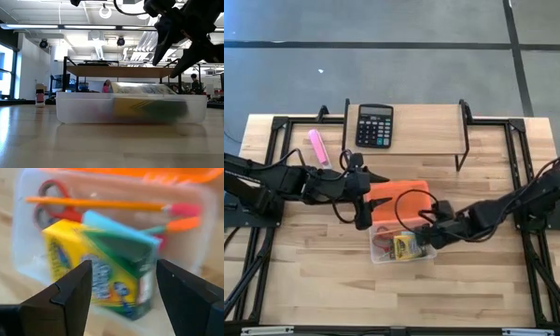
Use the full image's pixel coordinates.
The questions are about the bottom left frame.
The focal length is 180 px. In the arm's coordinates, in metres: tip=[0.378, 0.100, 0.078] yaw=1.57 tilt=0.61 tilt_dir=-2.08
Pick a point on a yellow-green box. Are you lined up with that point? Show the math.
Yellow-green box: at (97, 272)
Going straight down, the gripper lands at: (151, 255)
Error right in the image ≈ -0.040 m
Error up in the image ≈ -0.015 m
Image right, in the arm's axes = (cos(yaw), sin(yaw)) = (cos(1.57), sin(1.57)) = (0.001, 1.000)
Image up, in the arm's axes = (-sin(yaw), cos(yaw)) = (-1.000, 0.001)
Move = error right × image right + error up × image up = -0.040 × (0.001, 1.000) + (-0.015) × (-1.000, 0.001) = (0.015, -0.040) m
Goal = tip + move = (0.378, 0.100) + (0.015, -0.040) = (0.393, 0.060) m
Distance to move = √(0.015² + (-0.040)²) = 0.043 m
Lined up (within 0.02 m)? 0.043 ≥ 0.02, so no
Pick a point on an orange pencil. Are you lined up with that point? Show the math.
Orange pencil: at (95, 203)
Going straight down, the gripper lands at: (151, 255)
Error right in the image ≈ -0.074 m
Error up in the image ≈ 0.048 m
Image right, in the arm's axes = (cos(yaw), sin(yaw)) = (cos(1.57), sin(1.57)) = (0.001, 1.000)
Image up, in the arm's axes = (-sin(yaw), cos(yaw)) = (-1.000, 0.001)
Move = error right × image right + error up × image up = -0.074 × (0.001, 1.000) + 0.048 × (-1.000, 0.001) = (-0.048, -0.074) m
Goal = tip + move = (0.378, 0.100) + (-0.048, -0.074) = (0.330, 0.026) m
Distance to move = √((-0.048)² + (-0.074)²) = 0.088 m
Lined up (within 0.02 m)? 0.088 ≥ 0.02, so no
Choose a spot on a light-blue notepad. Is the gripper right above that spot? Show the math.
Light-blue notepad: at (115, 230)
Going straight down, the gripper lands at: (151, 255)
Error right in the image ≈ -0.034 m
Error up in the image ≈ 0.019 m
Image right, in the arm's axes = (cos(yaw), sin(yaw)) = (cos(1.57), sin(1.57)) = (0.001, 1.000)
Image up, in the arm's axes = (-sin(yaw), cos(yaw)) = (-1.000, 0.001)
Move = error right × image right + error up × image up = -0.034 × (0.001, 1.000) + 0.019 × (-1.000, 0.001) = (-0.019, -0.034) m
Goal = tip + move = (0.378, 0.100) + (-0.019, -0.034) = (0.359, 0.066) m
Distance to move = √((-0.019)² + (-0.034)²) = 0.039 m
Lined up (within 0.02 m)? 0.039 ≥ 0.02, so no
